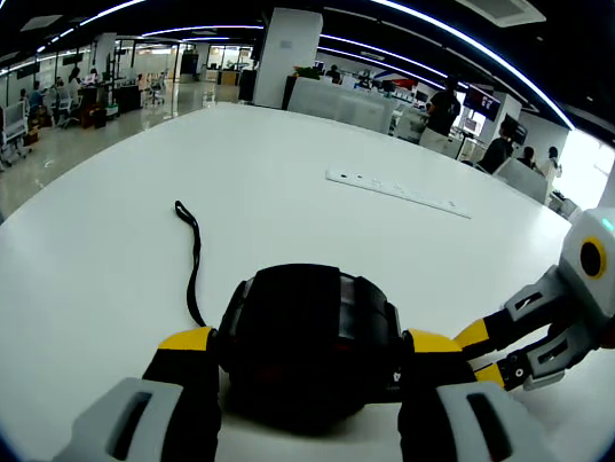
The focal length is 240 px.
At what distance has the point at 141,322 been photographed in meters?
0.13

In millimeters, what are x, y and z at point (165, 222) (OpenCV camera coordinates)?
(-148, -7, 221)

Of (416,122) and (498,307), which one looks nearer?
(498,307)

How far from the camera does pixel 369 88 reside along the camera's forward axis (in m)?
4.74

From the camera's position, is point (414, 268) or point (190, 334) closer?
point (190, 334)

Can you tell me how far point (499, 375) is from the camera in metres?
0.10

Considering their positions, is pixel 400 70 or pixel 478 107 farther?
pixel 400 70

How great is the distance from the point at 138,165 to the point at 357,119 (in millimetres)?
837

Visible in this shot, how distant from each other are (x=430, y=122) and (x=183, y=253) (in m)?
3.14

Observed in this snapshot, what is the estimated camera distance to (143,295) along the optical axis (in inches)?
5.92

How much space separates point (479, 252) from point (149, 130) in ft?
2.34

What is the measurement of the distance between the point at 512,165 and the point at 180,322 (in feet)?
5.20

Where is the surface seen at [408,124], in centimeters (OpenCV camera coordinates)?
(136.1, -144.5, 286.1)

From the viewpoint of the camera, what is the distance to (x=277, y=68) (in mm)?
4231

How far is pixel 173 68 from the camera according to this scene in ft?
13.71

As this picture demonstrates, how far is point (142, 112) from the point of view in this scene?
129.44 inches

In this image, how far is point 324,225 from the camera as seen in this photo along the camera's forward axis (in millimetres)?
275

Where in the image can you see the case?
(307, 336)
